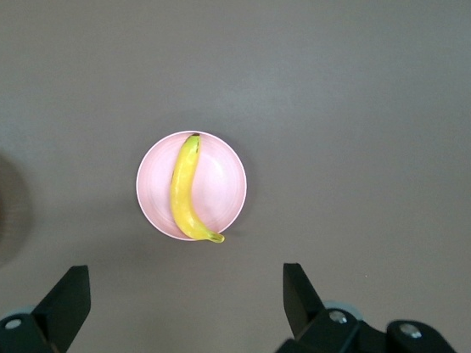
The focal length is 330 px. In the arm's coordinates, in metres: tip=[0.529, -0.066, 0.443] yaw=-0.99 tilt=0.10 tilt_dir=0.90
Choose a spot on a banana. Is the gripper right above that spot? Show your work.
Banana: at (186, 219)
Where the gripper would land: (207, 177)
Offset right in the picture ≈ -0.037 m
Offset up in the picture ≈ -0.070 m
Picture right, in the arm's axes = (cos(yaw), sin(yaw)) = (cos(-0.99), sin(-0.99)) = (0.549, -0.836)
Picture up, in the arm's axes = (-sin(yaw), cos(yaw)) = (0.836, 0.549)
Move = offset right · picture right + offset up · picture up = -0.037 · (0.549, -0.836) + (-0.070) · (0.836, 0.549) = (-0.079, -0.007) m
New position = tip + move = (0.529, -0.066) + (-0.079, -0.007) = (0.450, -0.073) m
Length of the move = √((-0.079)² + (-0.007)²) = 0.079 m
Lined up (within 0.02 m)? 0.079 ≥ 0.02, so no
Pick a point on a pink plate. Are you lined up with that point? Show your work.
Pink plate: at (218, 192)
Where the gripper would land: (207, 177)
Offset right in the picture ≈ 0.020 m
Offset up in the picture ≈ -0.028 m
Picture right, in the arm's axes = (cos(yaw), sin(yaw)) = (cos(-0.99), sin(-0.99)) = (0.549, -0.836)
Picture up, in the arm's axes = (-sin(yaw), cos(yaw)) = (0.836, 0.549)
Move = offset right · picture right + offset up · picture up = 0.020 · (0.549, -0.836) + (-0.028) · (0.836, 0.549) = (-0.012, -0.032) m
New position = tip + move = (0.529, -0.066) + (-0.012, -0.032) = (0.517, -0.098) m
Length of the move = √((-0.012)² + (-0.032)²) = 0.034 m
Lined up (within 0.02 m)? 0.034 ≥ 0.02, so no
